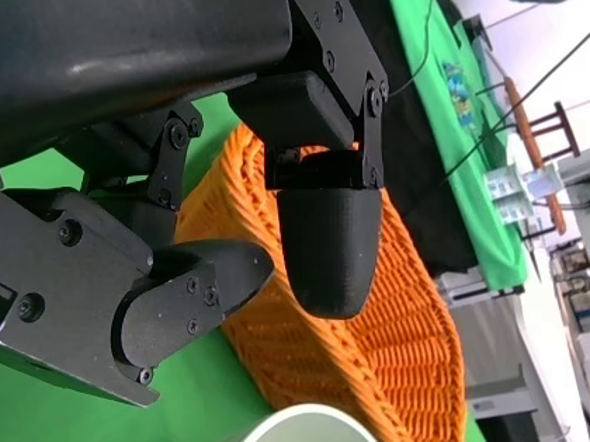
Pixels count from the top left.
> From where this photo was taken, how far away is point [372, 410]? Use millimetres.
I'd say 305 millimetres.
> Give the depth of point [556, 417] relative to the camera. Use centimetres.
Its depth is about 121 centimetres.
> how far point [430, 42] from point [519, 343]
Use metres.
It's about 0.67 metres.
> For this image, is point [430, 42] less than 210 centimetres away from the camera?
yes
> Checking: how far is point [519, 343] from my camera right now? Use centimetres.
Looks like 118 centimetres.
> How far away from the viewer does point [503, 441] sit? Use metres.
It's 1.34 metres away.
